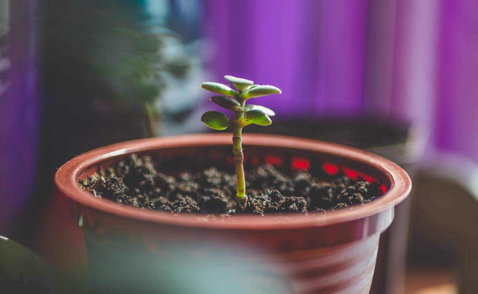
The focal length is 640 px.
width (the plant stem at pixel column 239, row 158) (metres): 0.003
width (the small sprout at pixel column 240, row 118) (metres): 0.025
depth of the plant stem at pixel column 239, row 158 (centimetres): 22.9
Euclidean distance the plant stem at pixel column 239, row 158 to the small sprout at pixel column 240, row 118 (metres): 0.017
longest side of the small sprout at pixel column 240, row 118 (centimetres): 4.5
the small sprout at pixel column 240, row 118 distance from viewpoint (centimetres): 22.0
